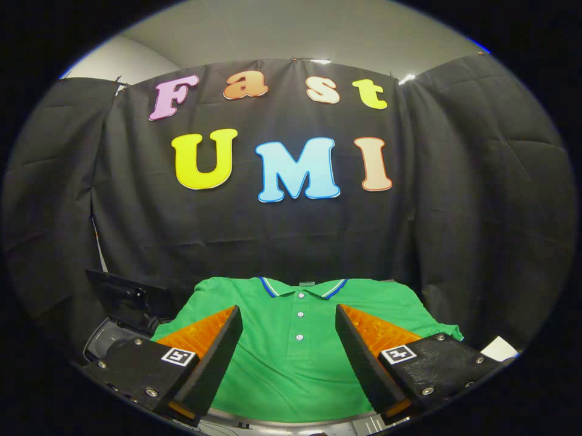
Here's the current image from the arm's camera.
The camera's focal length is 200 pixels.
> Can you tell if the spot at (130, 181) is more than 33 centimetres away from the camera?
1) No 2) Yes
2
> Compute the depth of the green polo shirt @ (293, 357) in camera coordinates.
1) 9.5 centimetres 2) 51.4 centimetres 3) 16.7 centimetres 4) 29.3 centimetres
3
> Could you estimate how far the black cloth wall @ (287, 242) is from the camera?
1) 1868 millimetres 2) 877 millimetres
2
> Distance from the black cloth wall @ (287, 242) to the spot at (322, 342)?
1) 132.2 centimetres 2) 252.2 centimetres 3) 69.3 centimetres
3
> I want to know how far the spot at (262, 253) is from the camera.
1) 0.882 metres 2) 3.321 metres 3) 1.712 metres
1
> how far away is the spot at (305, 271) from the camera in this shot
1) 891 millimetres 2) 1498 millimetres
1
